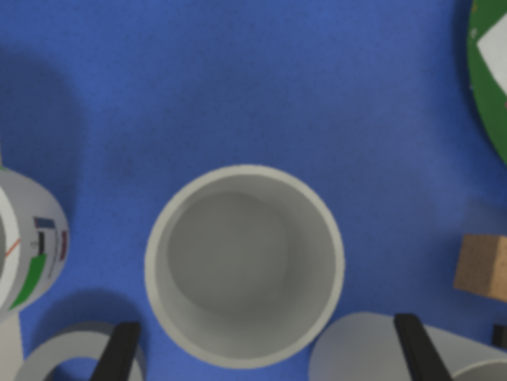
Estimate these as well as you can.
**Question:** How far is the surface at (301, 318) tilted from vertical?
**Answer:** ~1°

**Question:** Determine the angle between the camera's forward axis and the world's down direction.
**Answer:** ~11°

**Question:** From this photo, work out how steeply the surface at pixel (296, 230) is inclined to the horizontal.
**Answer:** ~89°

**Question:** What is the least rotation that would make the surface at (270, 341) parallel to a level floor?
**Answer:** ~89°

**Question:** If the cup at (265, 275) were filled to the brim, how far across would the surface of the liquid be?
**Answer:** ~6.6 centimeters

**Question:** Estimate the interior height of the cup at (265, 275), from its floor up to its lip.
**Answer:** ~6.6 centimeters

